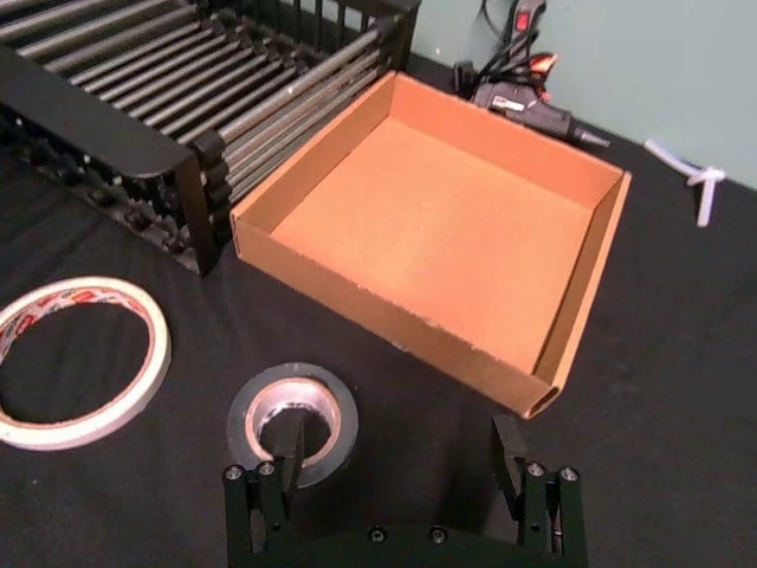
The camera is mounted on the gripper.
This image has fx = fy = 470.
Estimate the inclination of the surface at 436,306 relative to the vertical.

89°

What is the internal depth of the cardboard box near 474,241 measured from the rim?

0.038 m

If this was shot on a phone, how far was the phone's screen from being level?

37°

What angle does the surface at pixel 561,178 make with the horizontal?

87°

